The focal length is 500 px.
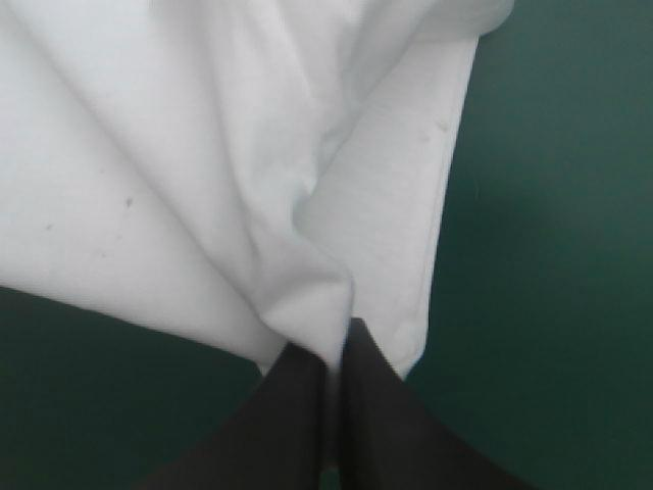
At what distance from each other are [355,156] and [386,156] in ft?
0.033

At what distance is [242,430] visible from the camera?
0.073 meters

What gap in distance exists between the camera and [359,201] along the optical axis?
0.164 m

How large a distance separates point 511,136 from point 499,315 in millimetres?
61

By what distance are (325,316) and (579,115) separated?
10.6 cm

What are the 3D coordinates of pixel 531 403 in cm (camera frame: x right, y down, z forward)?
(7.3, 6.5, 18.0)

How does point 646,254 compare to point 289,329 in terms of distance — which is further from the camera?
point 646,254

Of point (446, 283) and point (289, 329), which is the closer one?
point (289, 329)

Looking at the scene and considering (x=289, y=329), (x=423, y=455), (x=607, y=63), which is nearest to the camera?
(x=423, y=455)

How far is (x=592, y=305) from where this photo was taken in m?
0.169

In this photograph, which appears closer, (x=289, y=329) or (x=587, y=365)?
(x=289, y=329)

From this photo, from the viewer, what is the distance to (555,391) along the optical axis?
17.8 centimetres

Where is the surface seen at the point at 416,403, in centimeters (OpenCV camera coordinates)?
(1.5, 3.0, 8.3)

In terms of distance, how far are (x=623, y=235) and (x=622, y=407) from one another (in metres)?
0.061

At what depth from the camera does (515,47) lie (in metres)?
0.156

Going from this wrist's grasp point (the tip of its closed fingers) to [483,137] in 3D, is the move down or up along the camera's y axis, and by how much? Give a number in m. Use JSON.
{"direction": "up", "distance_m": 0.059}

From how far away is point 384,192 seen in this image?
0.164 meters

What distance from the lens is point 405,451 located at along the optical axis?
6.8cm

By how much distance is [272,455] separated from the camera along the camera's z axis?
66 millimetres

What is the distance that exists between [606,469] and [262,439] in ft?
0.544

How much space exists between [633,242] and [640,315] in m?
0.025

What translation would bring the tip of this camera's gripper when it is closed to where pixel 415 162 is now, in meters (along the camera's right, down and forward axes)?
(0.028, -0.051, 0.041)

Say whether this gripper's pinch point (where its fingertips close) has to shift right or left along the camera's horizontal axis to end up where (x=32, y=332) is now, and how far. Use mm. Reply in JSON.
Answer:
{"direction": "left", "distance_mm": 116}

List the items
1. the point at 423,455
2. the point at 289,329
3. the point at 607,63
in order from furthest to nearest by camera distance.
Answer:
the point at 607,63, the point at 289,329, the point at 423,455

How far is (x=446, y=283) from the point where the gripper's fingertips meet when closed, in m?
0.068

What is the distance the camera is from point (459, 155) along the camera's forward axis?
0.166m

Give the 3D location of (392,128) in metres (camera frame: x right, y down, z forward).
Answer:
(0.022, -0.030, 0.163)
